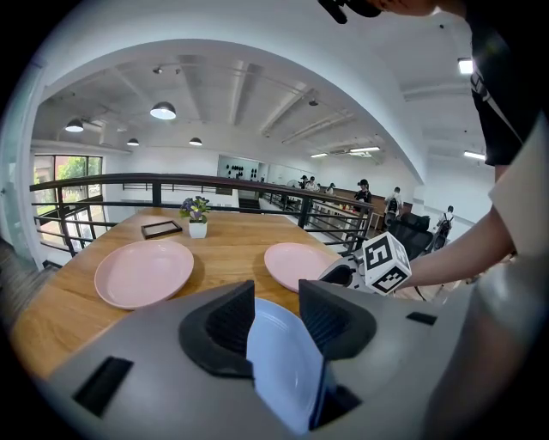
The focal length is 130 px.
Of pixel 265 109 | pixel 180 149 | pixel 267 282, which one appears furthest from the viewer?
pixel 180 149

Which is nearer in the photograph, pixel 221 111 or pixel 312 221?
pixel 312 221

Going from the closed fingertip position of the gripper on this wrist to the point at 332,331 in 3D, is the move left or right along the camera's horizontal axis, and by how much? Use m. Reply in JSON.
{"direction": "right", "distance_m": 0.023}

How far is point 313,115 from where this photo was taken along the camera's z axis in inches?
136.35

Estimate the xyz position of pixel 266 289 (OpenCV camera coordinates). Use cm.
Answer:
(-2.3, 17.1, 29.3)

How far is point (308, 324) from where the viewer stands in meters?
0.075

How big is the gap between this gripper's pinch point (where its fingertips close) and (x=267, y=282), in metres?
0.237

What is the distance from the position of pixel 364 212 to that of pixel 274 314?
216.1cm

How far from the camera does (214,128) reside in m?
4.533

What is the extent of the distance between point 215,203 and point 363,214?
474.3 centimetres

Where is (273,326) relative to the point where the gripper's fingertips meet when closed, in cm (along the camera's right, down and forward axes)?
(-1.2, 13.9, 8.2)

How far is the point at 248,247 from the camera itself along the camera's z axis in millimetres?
475

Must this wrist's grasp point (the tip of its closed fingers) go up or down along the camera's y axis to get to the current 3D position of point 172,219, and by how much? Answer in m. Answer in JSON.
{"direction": "up", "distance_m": 0.053}

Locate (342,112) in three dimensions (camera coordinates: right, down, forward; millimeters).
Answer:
(1768, -2832, 2596)

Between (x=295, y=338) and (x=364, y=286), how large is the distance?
0.156m

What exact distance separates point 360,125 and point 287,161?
3641 mm

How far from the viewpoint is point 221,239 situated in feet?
1.598

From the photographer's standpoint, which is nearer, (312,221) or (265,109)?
(312,221)

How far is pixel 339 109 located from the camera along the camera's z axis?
8.325 ft

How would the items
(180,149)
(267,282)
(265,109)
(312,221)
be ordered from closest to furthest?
(267,282), (312,221), (265,109), (180,149)

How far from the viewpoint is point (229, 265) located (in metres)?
0.353

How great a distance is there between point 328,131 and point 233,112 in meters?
3.597

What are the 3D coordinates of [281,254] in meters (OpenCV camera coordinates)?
(0.021, 0.123, 0.438)

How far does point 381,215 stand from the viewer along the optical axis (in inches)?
160.98

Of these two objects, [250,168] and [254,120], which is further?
[250,168]

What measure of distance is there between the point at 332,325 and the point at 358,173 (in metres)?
6.203

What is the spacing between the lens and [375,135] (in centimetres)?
309.5
